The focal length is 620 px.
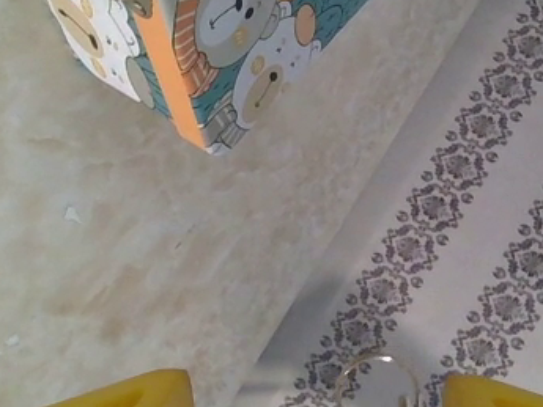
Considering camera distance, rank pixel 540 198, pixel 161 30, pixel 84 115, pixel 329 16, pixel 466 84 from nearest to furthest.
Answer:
pixel 161 30 < pixel 329 16 < pixel 84 115 < pixel 540 198 < pixel 466 84

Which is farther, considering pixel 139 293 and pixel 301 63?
pixel 139 293

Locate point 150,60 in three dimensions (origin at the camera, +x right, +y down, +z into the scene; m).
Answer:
(-0.040, -0.048, 0.206)

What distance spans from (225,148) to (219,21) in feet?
0.191

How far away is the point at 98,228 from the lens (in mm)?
329

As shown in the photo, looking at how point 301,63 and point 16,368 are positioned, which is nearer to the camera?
point 301,63

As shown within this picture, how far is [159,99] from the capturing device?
22.6 centimetres

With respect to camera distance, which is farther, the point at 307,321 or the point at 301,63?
the point at 307,321

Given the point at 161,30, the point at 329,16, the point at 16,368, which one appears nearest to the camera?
the point at 161,30

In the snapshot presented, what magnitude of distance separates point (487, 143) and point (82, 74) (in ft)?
1.951

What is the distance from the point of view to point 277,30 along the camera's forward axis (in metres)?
0.225

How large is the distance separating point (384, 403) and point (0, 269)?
1.789 ft

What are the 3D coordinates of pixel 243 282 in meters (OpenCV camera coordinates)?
(-0.024, 0.068, 0.542)

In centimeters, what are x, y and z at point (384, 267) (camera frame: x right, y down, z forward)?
(13.9, 7.8, 75.4)

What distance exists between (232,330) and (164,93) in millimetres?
404

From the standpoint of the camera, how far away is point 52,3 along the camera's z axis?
223mm

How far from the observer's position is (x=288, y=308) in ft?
2.551

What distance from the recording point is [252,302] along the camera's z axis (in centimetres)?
59.0

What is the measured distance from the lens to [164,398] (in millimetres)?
82

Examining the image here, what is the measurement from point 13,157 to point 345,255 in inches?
21.99

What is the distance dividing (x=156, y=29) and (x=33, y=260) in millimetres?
163

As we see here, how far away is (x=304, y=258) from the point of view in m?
0.659

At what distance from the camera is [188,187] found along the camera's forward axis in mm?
383
